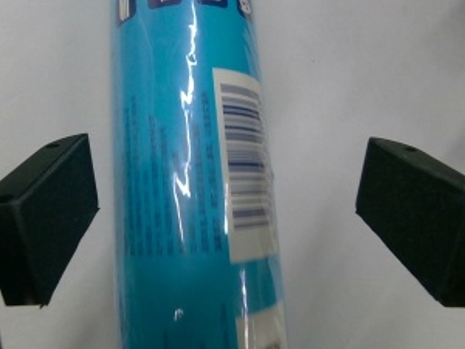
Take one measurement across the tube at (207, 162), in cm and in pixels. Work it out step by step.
True size: about 5.2 cm
Edge pixels: (114, 164), (269, 161)
Size in pixels = sqrt((269 - 114)^2 + (164 - 161)^2) = 155 px
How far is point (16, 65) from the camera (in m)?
0.160
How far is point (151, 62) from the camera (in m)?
0.110
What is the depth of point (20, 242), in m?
0.068
